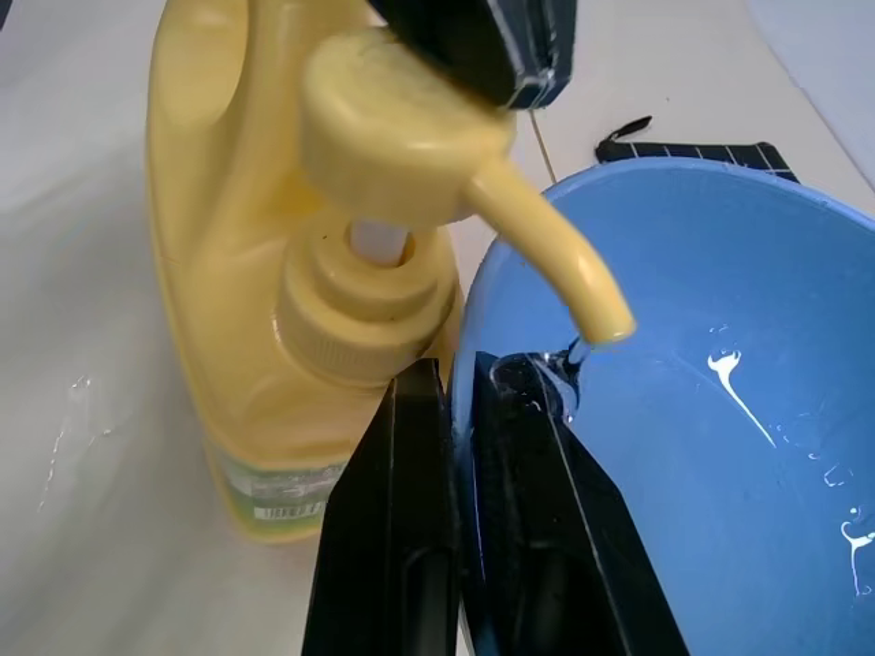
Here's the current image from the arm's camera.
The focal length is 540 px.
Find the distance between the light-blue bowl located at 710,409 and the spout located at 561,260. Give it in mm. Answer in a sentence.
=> Taking depth into account, the light-blue bowl located at 710,409 and the spout located at 561,260 are 108 millimeters apart.
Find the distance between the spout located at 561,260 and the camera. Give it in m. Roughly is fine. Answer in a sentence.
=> The estimated depth of the spout located at 561,260 from the camera is 0.06 meters.
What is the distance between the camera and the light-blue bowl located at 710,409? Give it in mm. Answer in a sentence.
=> In camera coordinates, the light-blue bowl located at 710,409 has a depth of 147 millimeters.
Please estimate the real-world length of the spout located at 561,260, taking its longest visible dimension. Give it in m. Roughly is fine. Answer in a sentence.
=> The longest measurement of the spout located at 561,260 is around 0.03 meters.
